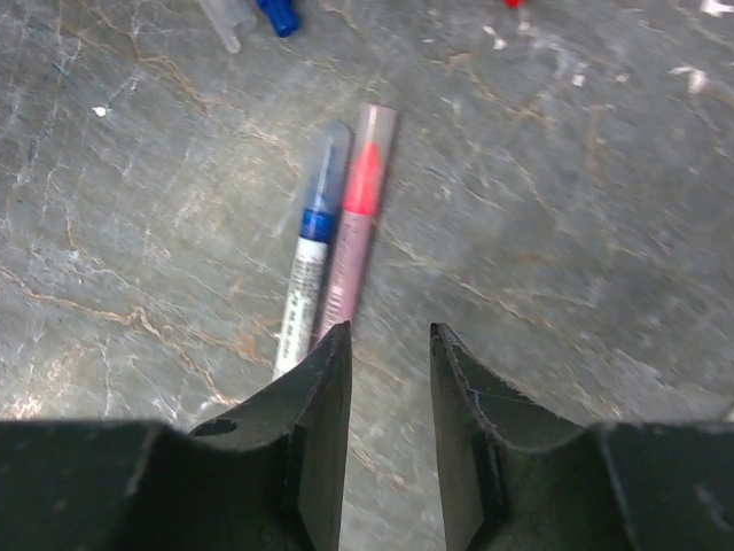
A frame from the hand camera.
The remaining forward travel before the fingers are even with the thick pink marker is 73 mm.
